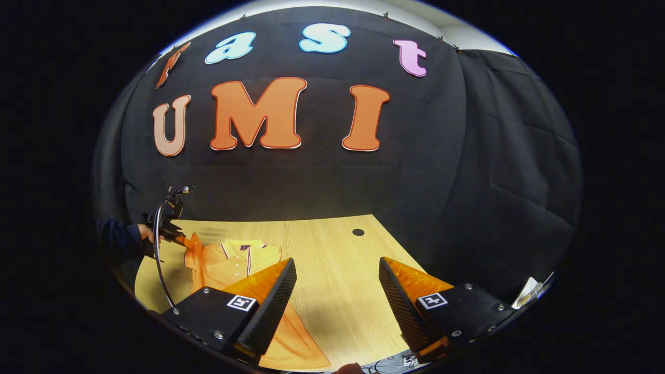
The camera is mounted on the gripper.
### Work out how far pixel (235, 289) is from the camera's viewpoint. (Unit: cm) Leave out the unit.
8.0

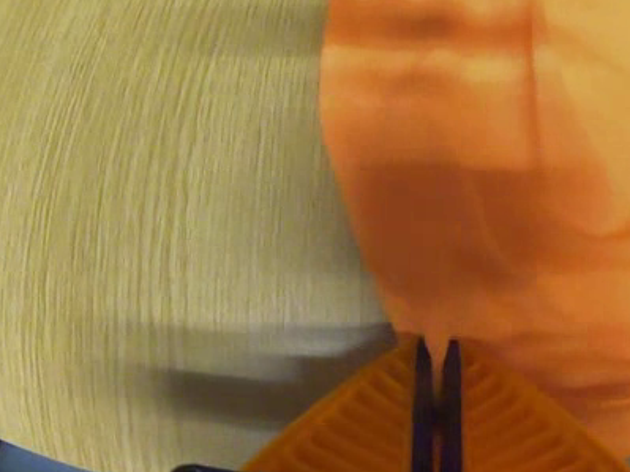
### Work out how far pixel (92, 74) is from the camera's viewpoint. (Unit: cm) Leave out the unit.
18.5

